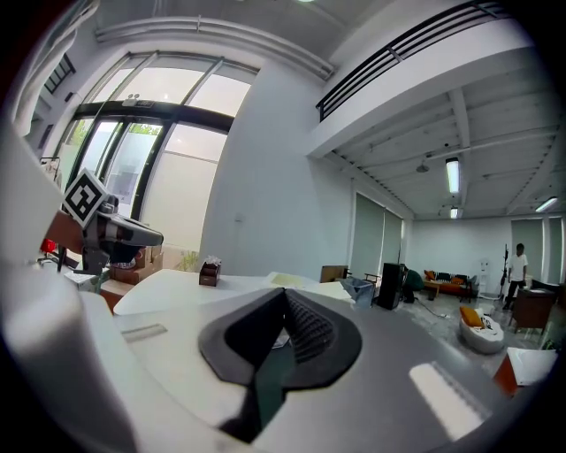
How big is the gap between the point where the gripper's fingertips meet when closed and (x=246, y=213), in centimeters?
152.3

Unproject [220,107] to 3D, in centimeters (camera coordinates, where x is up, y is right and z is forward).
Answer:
(179.6, -99.8, 154.2)

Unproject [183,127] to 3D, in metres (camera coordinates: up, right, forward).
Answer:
(1.423, -1.505, 1.423)

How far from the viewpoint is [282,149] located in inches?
70.07

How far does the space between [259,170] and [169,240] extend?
146.8cm

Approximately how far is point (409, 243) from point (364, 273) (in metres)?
3.013

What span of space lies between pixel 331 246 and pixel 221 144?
2335 millimetres

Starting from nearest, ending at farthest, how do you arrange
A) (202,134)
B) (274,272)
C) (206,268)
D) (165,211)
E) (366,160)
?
(206,268) → (274,272) → (165,211) → (202,134) → (366,160)

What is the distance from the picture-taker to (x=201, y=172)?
5.129 feet

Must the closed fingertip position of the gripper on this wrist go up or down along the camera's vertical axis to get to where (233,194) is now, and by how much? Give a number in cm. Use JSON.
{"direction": "up", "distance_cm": 40.6}

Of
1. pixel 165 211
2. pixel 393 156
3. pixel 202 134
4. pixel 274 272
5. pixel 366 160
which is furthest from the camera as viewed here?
pixel 366 160

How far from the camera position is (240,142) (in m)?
1.519

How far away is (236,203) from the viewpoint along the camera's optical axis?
4.918 ft

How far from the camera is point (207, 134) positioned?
1.587 metres

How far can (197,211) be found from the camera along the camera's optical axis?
1540 millimetres

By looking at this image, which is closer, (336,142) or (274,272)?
(274,272)

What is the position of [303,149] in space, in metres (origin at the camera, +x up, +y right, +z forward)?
(1.192, 0.288, 1.943)

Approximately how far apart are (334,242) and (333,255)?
212 millimetres

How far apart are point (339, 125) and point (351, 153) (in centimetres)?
85.6

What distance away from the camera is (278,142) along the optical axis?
5.743ft

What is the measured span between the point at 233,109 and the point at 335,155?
1.842 meters

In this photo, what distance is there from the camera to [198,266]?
4.200 feet

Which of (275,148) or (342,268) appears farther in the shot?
(342,268)

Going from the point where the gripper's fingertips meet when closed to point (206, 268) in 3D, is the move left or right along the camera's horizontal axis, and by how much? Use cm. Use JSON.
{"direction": "left", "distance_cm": 47.3}

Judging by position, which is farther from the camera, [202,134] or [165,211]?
[202,134]

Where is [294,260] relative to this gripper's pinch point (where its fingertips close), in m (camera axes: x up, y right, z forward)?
(-0.451, 0.124, 1.704)

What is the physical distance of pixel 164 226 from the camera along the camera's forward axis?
134.3cm
